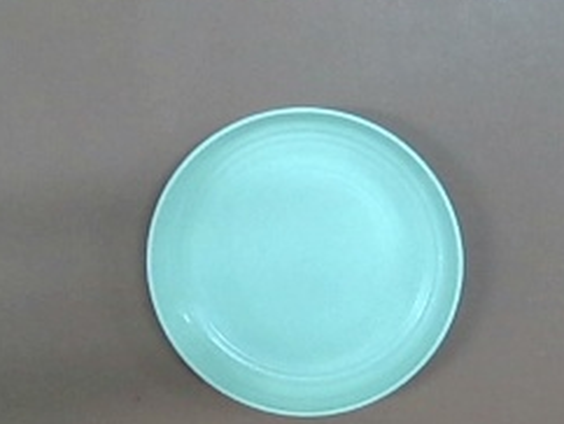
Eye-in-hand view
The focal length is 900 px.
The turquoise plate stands 1.8 centimetres high.
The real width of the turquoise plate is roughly 19.7 centimetres.
